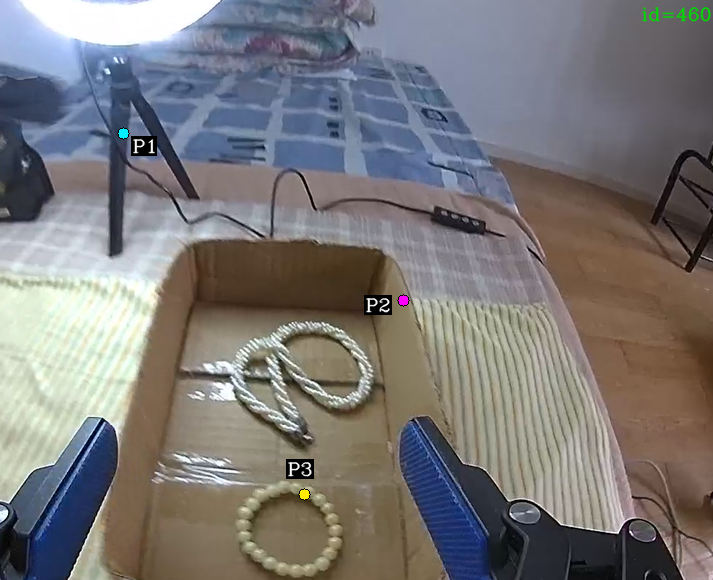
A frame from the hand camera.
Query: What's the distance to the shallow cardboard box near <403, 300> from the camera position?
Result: Roughly 13.0 in
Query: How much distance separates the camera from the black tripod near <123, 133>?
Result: Roughly 15.1 in
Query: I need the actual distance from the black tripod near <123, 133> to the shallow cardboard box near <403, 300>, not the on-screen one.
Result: Roughly 12.4 in
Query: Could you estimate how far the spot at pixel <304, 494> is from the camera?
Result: Roughly 9.8 in
